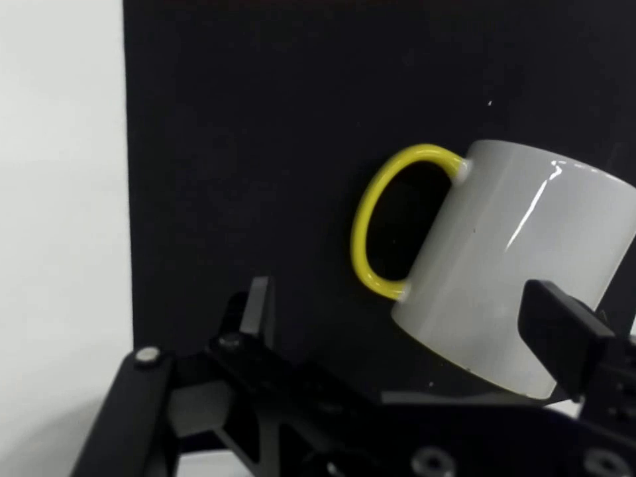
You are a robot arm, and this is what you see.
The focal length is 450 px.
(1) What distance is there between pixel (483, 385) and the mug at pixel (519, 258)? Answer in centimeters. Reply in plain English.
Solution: The straight-line distance between pixel (483, 385) and the mug at pixel (519, 258) is 15.1 centimetres.
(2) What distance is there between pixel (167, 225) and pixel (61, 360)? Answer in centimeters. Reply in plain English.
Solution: The straight-line distance between pixel (167, 225) and pixel (61, 360) is 7.3 centimetres.
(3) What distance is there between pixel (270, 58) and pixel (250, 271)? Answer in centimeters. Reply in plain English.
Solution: The straight-line distance between pixel (270, 58) and pixel (250, 271) is 9.6 centimetres.
